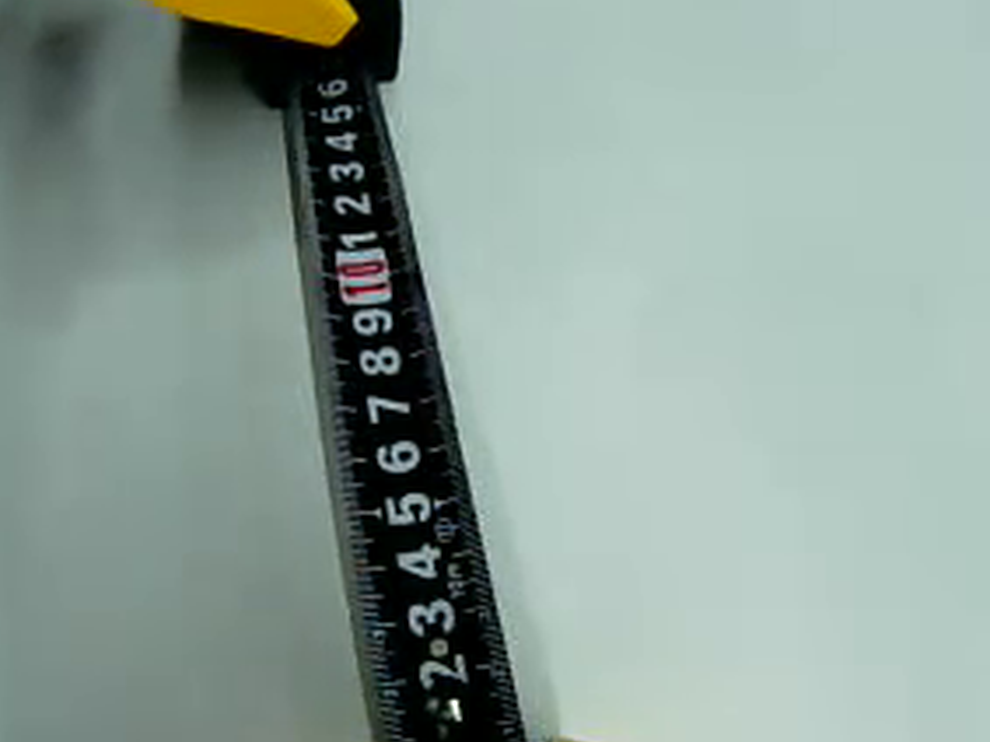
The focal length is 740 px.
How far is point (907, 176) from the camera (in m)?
0.16
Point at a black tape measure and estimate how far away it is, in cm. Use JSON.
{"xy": [428, 624], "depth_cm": 11.2}
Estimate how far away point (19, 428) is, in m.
0.15
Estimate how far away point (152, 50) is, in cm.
19.4
